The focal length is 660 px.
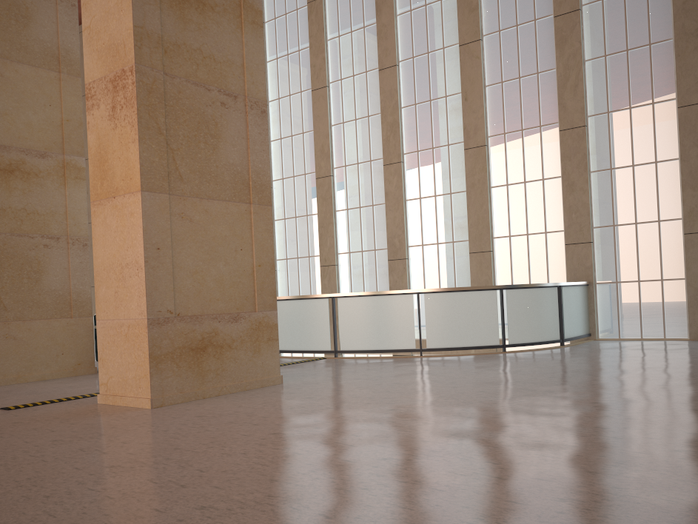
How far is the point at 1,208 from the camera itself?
15403mm

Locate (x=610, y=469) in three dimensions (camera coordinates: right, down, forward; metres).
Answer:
(2.31, 1.83, 5.69)

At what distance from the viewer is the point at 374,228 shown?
971 inches

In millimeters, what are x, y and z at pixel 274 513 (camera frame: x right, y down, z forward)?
(-576, 1934, 4953)

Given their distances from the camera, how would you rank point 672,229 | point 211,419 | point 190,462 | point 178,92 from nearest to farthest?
point 190,462 → point 211,419 → point 178,92 → point 672,229

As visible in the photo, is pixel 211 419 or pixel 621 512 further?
pixel 211 419

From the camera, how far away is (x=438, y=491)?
209 inches

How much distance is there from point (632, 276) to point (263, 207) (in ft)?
38.6

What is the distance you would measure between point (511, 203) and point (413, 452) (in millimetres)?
15897

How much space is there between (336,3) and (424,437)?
72.7ft

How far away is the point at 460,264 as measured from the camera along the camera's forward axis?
22.5 metres

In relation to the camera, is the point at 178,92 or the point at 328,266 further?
the point at 328,266

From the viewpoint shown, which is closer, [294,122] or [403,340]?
[403,340]

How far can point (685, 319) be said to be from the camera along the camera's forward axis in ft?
59.6

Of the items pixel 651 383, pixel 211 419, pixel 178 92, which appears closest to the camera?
pixel 211 419

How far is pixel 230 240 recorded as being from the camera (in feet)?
39.9

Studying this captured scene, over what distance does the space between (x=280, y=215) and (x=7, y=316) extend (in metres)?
13.8

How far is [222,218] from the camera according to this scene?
39.5 feet

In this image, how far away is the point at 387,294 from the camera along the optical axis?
17292mm

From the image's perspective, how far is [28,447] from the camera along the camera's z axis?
7.90m

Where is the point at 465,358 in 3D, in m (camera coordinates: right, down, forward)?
(2.86, 2.38, 16.01)

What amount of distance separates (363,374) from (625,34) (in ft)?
43.0

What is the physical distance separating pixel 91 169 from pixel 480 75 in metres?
14.4
